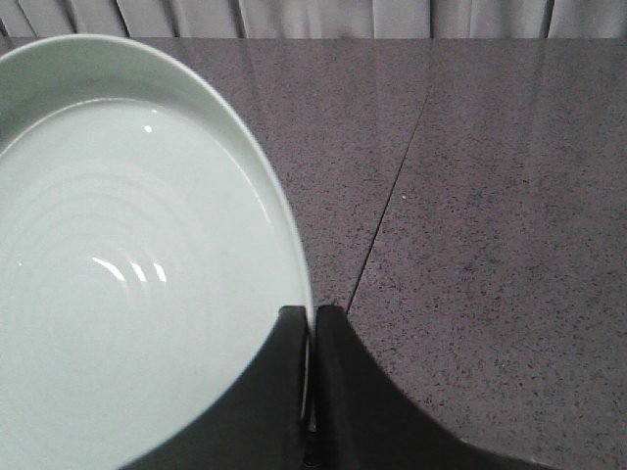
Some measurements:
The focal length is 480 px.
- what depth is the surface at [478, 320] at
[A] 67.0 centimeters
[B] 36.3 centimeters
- [B]
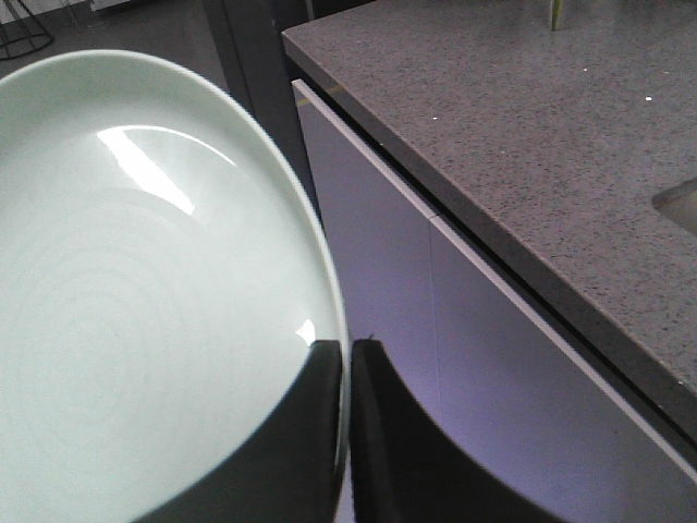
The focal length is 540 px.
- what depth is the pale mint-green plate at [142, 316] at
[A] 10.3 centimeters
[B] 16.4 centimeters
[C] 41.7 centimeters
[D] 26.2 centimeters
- [B]
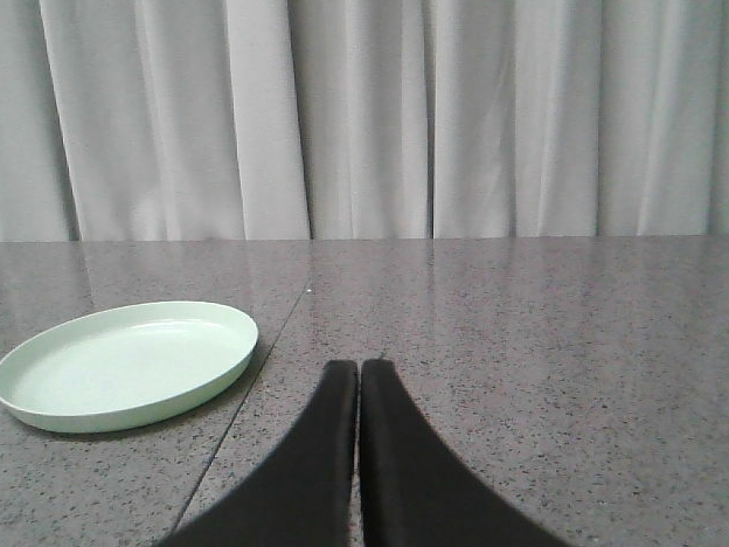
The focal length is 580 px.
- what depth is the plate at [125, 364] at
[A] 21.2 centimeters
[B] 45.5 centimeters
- [B]
